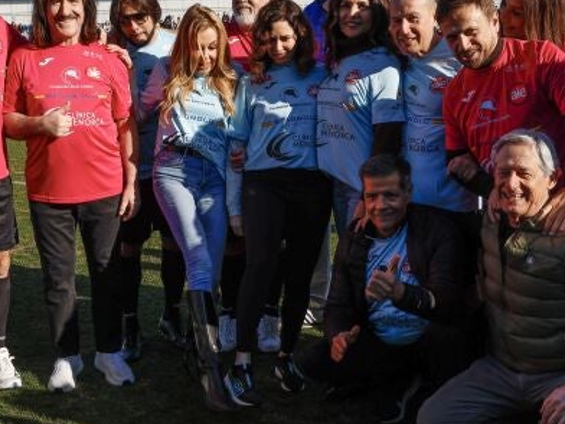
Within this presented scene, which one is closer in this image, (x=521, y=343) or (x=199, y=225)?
(x=521, y=343)

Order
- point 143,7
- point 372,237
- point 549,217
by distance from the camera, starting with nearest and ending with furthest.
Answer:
point 549,217
point 372,237
point 143,7

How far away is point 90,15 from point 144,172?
970 mm

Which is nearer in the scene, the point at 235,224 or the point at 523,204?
the point at 523,204

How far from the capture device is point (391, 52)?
4.67m

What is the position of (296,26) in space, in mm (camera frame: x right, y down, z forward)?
(70, -965, 4716)

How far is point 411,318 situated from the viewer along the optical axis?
426 centimetres

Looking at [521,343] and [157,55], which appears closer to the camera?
[521,343]

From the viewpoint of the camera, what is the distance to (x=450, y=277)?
13.5 ft

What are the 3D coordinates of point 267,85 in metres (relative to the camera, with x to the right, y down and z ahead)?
(-0.08, -0.67, 4.82)

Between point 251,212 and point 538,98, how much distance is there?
156cm

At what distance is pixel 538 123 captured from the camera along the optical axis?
4045 mm

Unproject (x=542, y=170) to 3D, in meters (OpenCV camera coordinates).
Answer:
(1.03, -0.16, 3.65)

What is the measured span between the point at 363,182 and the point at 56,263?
1.76 meters

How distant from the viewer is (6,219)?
4752 mm

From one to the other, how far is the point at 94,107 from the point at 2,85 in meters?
0.49

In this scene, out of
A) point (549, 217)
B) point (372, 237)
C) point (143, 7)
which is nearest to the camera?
point (549, 217)

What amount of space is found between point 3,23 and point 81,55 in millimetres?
477

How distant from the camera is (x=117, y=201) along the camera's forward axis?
489 centimetres

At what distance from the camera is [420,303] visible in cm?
400

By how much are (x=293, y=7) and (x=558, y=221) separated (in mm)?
1854

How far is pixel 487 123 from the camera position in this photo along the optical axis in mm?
4081

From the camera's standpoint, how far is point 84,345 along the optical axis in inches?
222
